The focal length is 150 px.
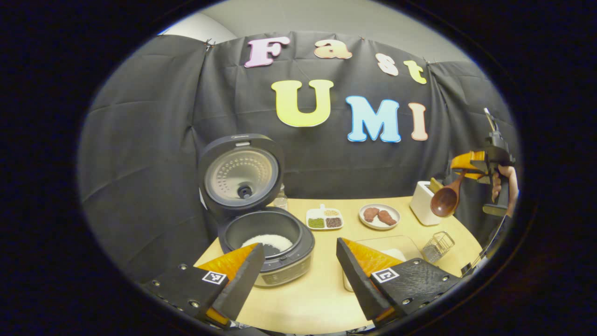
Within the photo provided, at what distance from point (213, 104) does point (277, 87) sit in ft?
1.43

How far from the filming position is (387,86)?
0.73 metres

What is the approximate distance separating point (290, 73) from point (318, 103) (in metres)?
0.30

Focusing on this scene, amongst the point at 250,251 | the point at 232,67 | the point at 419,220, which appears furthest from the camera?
the point at 232,67

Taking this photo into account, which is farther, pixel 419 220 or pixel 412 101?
pixel 412 101

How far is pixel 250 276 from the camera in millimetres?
90

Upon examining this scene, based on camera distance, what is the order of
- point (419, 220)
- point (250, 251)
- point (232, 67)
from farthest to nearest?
point (232, 67) → point (419, 220) → point (250, 251)

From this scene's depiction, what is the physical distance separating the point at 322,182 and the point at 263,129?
1.693 ft

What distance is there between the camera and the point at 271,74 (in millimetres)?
740

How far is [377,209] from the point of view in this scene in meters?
0.71

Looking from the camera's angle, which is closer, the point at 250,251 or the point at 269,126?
the point at 250,251

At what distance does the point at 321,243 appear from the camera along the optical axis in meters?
0.52

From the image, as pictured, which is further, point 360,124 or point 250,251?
point 360,124

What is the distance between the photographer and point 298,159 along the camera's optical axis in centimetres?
88.3

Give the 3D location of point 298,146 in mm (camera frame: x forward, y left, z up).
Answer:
(862, 5, 170)

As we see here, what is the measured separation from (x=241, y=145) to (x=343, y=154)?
68.6 cm

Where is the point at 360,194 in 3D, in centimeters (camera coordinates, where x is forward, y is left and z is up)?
(96.3, -42.5, -17.4)

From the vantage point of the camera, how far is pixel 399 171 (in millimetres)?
914

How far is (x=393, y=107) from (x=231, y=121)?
1078 millimetres

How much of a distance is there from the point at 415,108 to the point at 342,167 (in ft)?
2.57

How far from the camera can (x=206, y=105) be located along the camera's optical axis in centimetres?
76.1

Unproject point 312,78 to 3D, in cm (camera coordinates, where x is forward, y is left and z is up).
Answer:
(74.5, -8.1, 65.2)

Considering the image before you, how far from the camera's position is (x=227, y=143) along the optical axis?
12.04 inches
